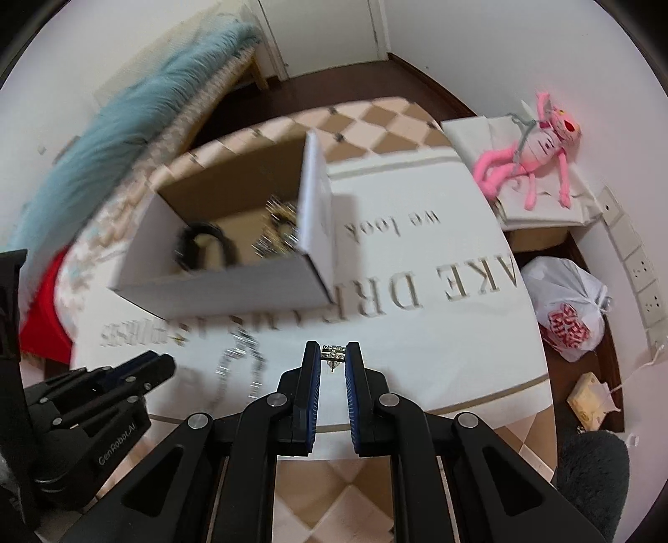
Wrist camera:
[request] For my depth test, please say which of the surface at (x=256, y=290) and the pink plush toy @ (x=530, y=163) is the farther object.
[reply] The pink plush toy @ (x=530, y=163)
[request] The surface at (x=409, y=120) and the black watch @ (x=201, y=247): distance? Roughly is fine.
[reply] 30 cm
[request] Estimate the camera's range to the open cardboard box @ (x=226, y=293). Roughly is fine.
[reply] 16 cm
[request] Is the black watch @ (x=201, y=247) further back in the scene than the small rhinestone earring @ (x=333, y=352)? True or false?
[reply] True
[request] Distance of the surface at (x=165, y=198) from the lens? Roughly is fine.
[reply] 22 cm
